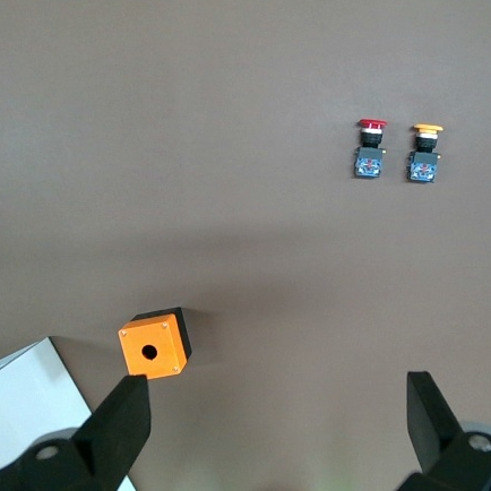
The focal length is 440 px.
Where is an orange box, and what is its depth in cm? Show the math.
Pixel: (154, 338)
Endpoints: (123, 352), (187, 337)
Apparent size = sqrt((187 - 123)**2 + (352 - 337)**2) = 66 px
Actual size ~ 8.8 cm
Distance = focal length * actual size / apparent size = 440 * 8.8 / 66 = 58.7 cm
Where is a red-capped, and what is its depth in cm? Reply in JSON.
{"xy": [370, 123], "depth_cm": 58.9}
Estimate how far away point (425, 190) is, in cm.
62.7
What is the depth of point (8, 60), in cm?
60.9
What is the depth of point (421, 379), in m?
0.142
